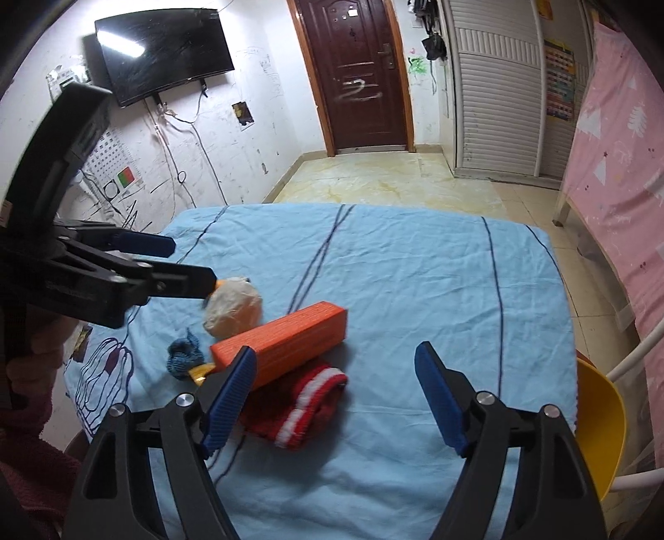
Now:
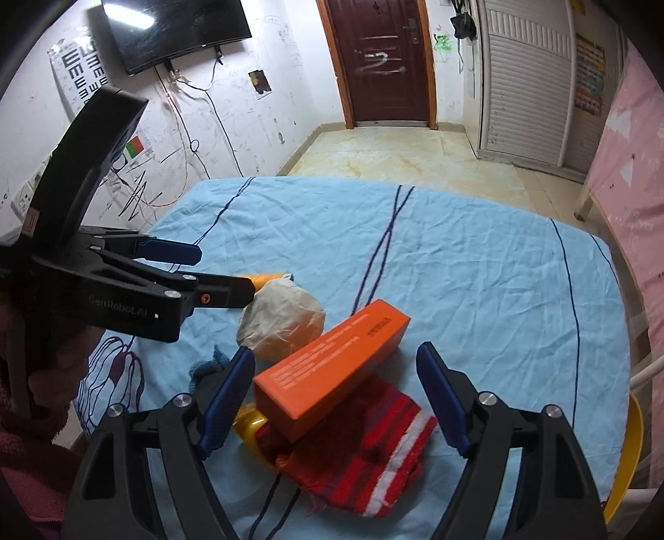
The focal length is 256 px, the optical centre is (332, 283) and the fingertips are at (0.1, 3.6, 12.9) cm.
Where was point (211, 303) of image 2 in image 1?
[167, 291]
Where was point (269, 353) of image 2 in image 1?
[224, 329]
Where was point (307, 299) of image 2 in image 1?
[249, 288]
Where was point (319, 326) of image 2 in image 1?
[257, 307]
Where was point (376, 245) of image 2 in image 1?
[315, 253]
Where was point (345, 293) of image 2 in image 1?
[288, 290]
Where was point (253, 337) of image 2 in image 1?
[213, 319]
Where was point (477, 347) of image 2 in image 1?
[391, 324]
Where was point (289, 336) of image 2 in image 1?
[235, 314]
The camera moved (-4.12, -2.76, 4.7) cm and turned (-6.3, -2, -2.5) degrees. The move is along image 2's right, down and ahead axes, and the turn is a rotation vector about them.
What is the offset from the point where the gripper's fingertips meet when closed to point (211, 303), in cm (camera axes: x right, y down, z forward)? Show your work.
Match in image 1: (167, 291)
Lens distortion: noticeable, but triangulation still works here
Corrected for the turn = (167, 291) rotated by (6.3, 2, 2.5) degrees = (179, 256)
Disparity in y = 256 − 303 = -47 px
Pixels from centre = 256 − 283 = -27 px
Depth = (focal length × move down − pixels from centre × move ahead) / disparity = (256 × (-2.76) − (-27) × 4.7) / (-47) = (-706.56 − (-126.9)) / (-47) = -579.66 / (-47) = 12.3 cm
Right of the camera ≈ -6.4 cm
Down from the camera ≈ 1.0 cm
Offset = (right, down, depth) − fingertips = (-6.4, 1.0, 12.3) − (0.1, 3.6, 12.9) = (-6.5, -2.6, -0.6) cm
If I closed now, would that point be between the fingertips? no
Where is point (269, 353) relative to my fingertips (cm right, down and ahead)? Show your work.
Match in image 1: (224, 329)
Lens distortion: small
Corrected for the turn = (224, 329) rotated by (6.3, 2, 2.5) degrees = (234, 296)
Disparity in y = 296 − 353 = -57 px
Pixels from centre = 296 − 283 = 13 px
Depth = (focal length × move down − pixels from centre × move ahead) / disparity = (256 × (-2.76) − 13 × 4.7) / (-57) = (-706.56 − 61.1) / (-57) = -767.66 / (-57) = 13.5 cm
Right of the camera ≈ -3.5 cm
Down from the camera ≈ 3.9 cm
Offset = (right, down, depth) − fingertips = (-3.5, 3.9, 13.5) − (0.1, 3.6, 12.9) = (-3.6, 0.3, 0.6) cm
If I closed now, would that point be between the fingertips? maybe
